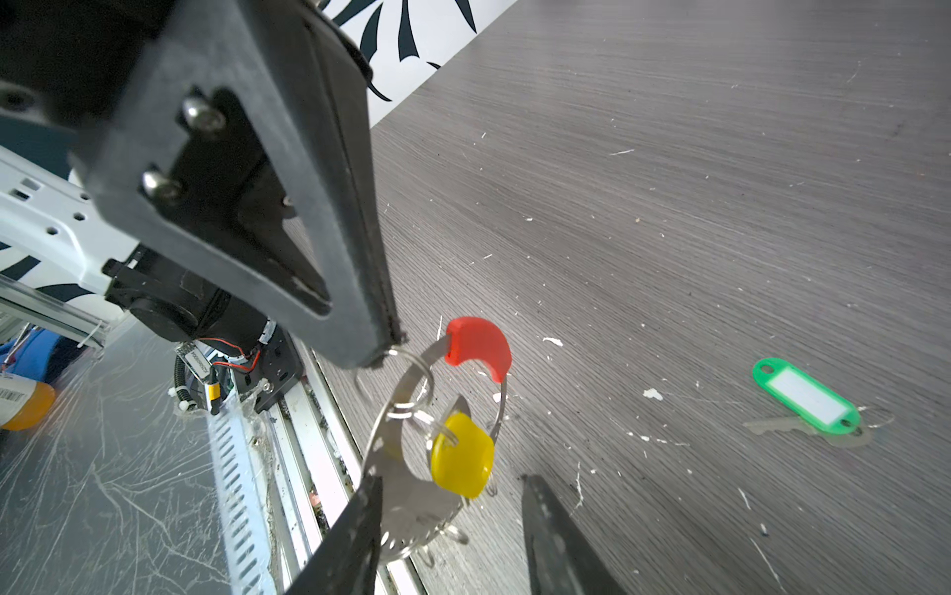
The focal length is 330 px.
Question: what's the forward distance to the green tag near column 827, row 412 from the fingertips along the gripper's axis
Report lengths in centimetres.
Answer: 7.5

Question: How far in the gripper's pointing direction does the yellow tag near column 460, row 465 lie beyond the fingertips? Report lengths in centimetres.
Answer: 2.1

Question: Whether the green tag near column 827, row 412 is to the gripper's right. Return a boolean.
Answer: True

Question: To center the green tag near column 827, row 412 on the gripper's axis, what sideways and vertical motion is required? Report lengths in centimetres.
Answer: 20.9 to the right and 4.7 down

